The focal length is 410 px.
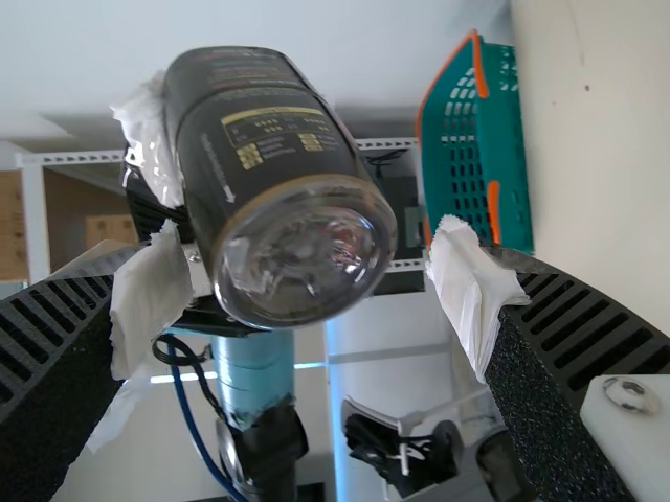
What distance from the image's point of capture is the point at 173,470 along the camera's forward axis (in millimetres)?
2454

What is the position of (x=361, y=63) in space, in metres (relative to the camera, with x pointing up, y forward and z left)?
(0.429, 0.937, -0.059)

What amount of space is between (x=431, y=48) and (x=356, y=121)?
1.536 ft

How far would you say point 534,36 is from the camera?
55.1 centimetres

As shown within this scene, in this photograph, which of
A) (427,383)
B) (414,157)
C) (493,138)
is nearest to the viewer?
(493,138)

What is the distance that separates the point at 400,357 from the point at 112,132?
221.1 cm

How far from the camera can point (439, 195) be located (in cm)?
85.7

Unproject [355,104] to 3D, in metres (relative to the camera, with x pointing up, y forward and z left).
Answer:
(0.421, 1.177, -0.056)

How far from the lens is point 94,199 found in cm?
133.9

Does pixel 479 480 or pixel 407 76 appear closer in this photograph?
pixel 479 480

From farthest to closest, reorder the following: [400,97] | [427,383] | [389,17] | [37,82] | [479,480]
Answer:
[427,383]
[400,97]
[37,82]
[389,17]
[479,480]

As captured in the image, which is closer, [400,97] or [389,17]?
[389,17]

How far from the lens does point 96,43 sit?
0.792 m

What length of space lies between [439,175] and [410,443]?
4.129 feet

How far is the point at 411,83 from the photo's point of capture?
3.474 feet

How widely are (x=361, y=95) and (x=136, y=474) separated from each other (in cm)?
251.1

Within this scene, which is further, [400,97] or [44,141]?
[44,141]

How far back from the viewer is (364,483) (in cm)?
231.6

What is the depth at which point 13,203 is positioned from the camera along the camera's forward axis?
1.179 metres

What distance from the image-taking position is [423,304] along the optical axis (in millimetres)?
2851

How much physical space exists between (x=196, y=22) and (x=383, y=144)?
0.622 meters

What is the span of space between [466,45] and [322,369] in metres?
2.363

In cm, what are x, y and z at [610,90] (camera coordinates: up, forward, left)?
(17.2, 43.7, -29.6)
